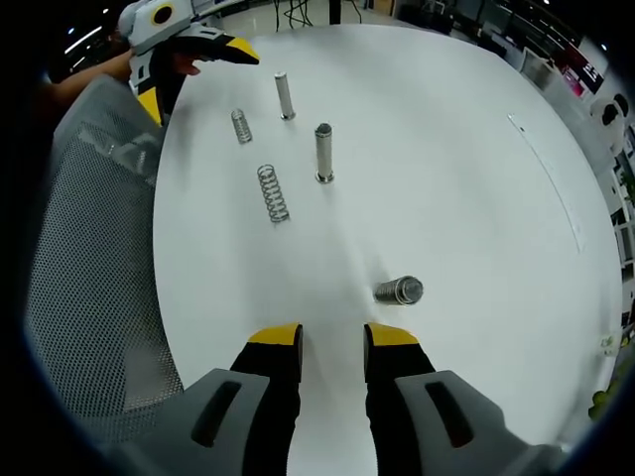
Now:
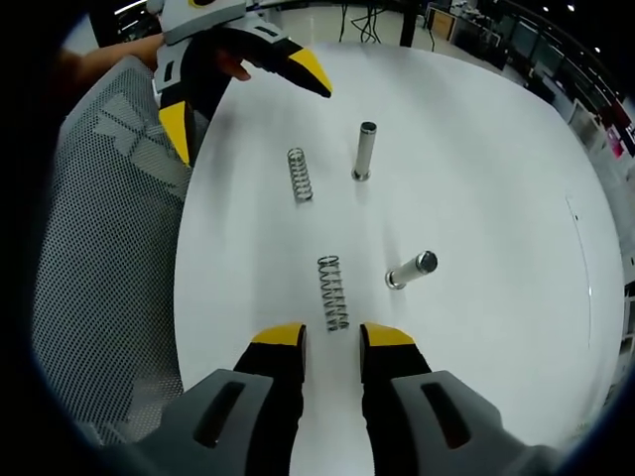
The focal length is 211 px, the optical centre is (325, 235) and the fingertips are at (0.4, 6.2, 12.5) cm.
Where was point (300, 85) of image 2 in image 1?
[235, 62]
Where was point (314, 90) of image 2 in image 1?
[245, 62]
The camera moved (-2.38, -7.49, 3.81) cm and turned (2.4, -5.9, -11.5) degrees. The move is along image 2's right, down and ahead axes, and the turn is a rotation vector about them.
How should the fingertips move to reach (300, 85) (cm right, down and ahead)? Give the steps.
Match in image 1: (235, 62)
Lens distortion: too large to triangulate
Depth ≈ 13.6 cm
Right of the camera ≈ -2.0 cm
Down from the camera ≈ -11.9 cm
From the fingertips = (right, down, depth) - fingertips = (-2.0, -11.9, 13.6) - (0.4, 6.2, 12.5) = (-2.4, -18.1, 1.1) cm
Would closing now pinch that exact spot? no
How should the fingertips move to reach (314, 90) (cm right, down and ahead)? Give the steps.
Match in image 1: (245, 62)
Lens distortion: too large to triangulate
Depth ≈ 13.4 cm
Right of the camera ≈ -0.9 cm
Down from the camera ≈ -11.1 cm
From the fingertips = (right, down, depth) - fingertips = (-0.9, -11.1, 13.4) - (0.4, 6.2, 12.5) = (-1.3, -17.3, 0.9) cm
Would closing now pinch that exact spot? no
